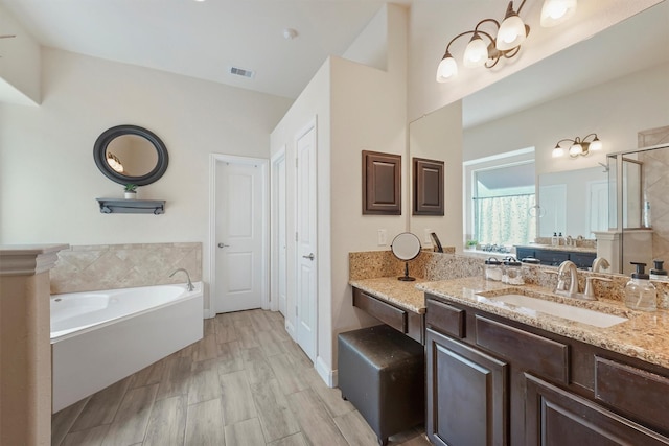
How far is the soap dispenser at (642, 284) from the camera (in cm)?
107.0
